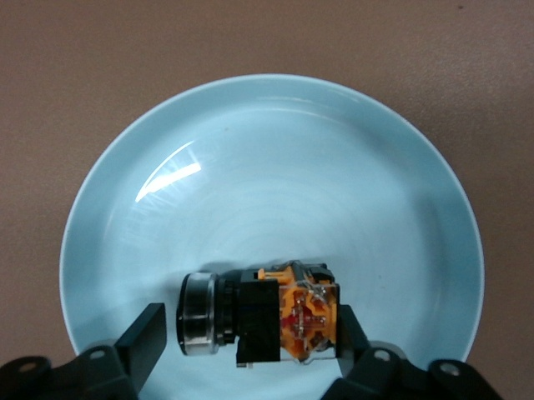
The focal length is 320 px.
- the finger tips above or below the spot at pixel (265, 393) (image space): above
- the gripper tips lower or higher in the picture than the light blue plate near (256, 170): lower
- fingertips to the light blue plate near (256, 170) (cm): 7.9
